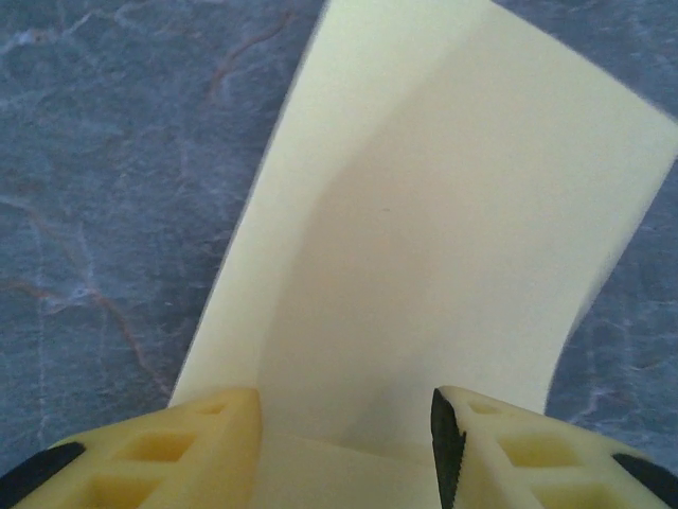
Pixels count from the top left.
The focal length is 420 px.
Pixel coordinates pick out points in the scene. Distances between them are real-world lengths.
**Question:** How far apart, point to point, are the spot at pixel <262, 390> and the spot at pixel <278, 183>?
**Answer:** 48 millimetres

**Question:** Give me the range from the camera to the spot at pixel <458, 124>.
**Answer:** 109 millimetres

**Question:** Which lies at the greater depth: the spot at pixel <641, 217> or the spot at pixel <283, 106>?
**Answer:** the spot at pixel <641, 217>

**Question:** What's the camera's distance to the spot at pixel <278, 183>?
**Answer:** 98 millimetres

**Question:** Depth of the spot at pixel <47, 408> from the viewer?
**Answer:** 86 millimetres

